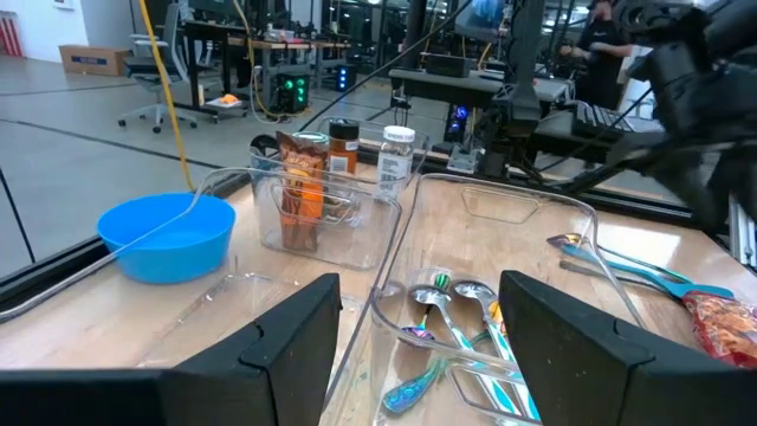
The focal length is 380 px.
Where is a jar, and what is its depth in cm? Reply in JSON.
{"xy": [395, 153], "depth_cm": 52.0}
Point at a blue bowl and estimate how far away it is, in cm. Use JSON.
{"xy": [180, 253], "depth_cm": 33.9}
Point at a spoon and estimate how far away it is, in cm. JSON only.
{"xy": [432, 296], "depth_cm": 38.0}
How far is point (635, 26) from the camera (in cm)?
43.4
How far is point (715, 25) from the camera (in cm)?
38.2
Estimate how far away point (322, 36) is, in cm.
418.9
